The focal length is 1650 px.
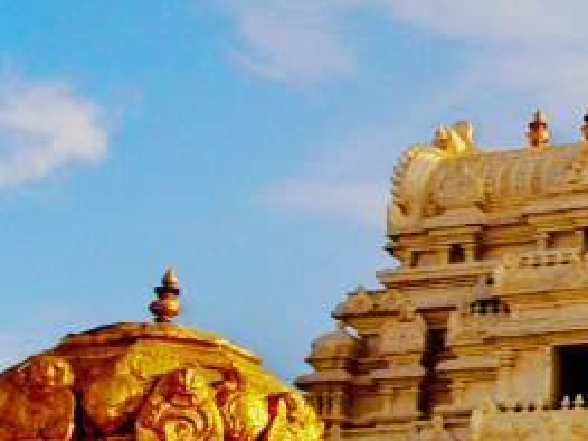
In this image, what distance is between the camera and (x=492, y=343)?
2928 cm

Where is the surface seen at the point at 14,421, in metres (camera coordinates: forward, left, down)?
(16.16, 2.65, 1.93)

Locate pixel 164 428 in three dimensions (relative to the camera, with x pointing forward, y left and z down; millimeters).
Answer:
(15926, 1223, 1982)

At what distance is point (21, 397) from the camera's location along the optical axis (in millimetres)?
16203

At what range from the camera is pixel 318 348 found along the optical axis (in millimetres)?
31370

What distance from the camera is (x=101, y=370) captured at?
16310 millimetres

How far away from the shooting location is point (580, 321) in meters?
28.4

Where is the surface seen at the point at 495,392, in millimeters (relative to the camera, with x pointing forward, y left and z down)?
(29037, -3555, 3060)

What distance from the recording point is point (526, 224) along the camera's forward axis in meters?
31.5

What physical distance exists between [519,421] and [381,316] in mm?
4891

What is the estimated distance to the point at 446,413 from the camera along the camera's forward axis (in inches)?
1152

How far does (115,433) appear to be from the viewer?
15985 millimetres

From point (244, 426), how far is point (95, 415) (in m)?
1.46

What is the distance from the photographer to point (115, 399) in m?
16.0

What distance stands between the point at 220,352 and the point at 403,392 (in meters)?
13.6

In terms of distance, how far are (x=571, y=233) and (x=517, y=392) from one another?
12.4 ft

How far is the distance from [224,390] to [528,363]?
13349 mm

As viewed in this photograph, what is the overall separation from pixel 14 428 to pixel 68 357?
1.00 meters
